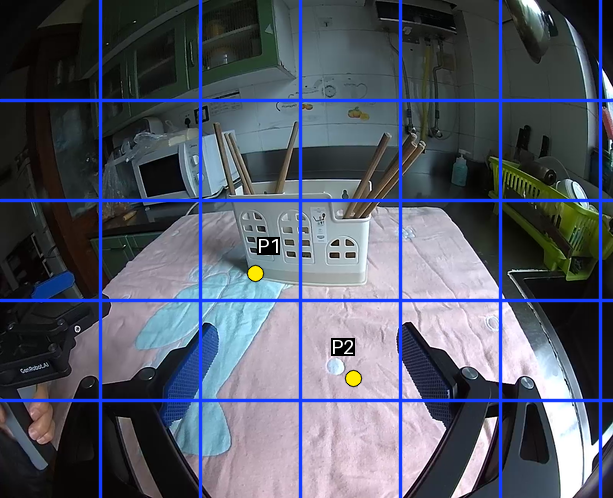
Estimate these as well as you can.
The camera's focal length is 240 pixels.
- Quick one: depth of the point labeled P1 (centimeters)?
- 38.1 centimetres
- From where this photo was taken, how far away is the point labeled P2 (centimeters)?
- 22.5 centimetres
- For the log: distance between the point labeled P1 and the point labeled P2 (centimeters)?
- 23.0 centimetres
